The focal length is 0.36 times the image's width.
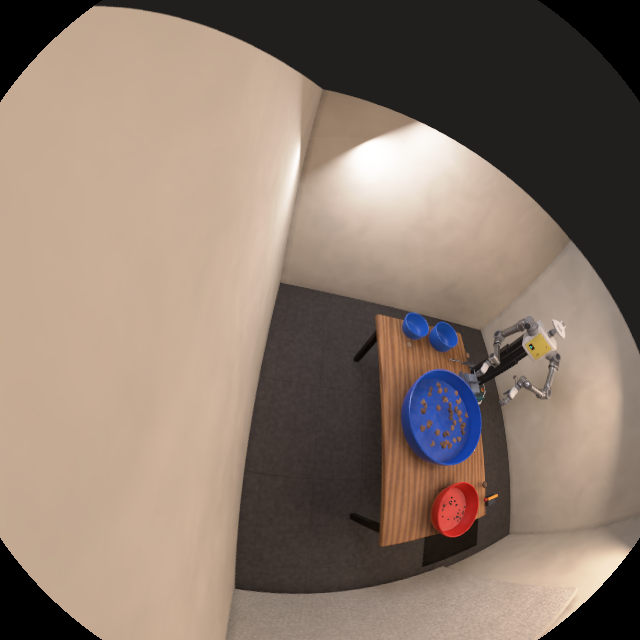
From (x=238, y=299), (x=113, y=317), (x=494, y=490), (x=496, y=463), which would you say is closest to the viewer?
(x=113, y=317)

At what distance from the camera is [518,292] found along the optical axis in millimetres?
2578

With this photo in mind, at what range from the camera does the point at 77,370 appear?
0.284 ft

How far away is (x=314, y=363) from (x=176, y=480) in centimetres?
212.2

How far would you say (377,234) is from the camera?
7.239ft

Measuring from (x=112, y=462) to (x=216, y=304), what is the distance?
0.324m

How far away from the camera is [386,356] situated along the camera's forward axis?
173.5cm

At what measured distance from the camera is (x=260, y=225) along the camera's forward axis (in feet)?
2.148

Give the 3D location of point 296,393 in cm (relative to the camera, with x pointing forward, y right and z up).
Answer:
(212.9, -22.3, -69.6)

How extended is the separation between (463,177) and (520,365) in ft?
8.645

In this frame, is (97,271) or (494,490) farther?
(494,490)

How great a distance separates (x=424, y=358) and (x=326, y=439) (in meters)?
1.129

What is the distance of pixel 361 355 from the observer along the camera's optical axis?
2345 mm

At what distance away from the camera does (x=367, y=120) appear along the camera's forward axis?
130.8 centimetres

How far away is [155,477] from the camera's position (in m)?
0.186

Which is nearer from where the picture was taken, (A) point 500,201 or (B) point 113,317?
(B) point 113,317

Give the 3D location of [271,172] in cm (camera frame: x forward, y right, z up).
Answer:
(57.3, -14.0, 42.7)

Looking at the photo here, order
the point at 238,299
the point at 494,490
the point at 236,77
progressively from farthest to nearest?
1. the point at 494,490
2. the point at 238,299
3. the point at 236,77

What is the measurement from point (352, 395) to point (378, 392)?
302mm

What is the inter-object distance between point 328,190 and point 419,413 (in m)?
1.980

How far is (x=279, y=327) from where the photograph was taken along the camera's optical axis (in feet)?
8.196

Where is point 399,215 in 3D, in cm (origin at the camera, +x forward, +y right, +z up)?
(199.8, 76.3, 100.3)

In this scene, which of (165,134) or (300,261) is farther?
(300,261)
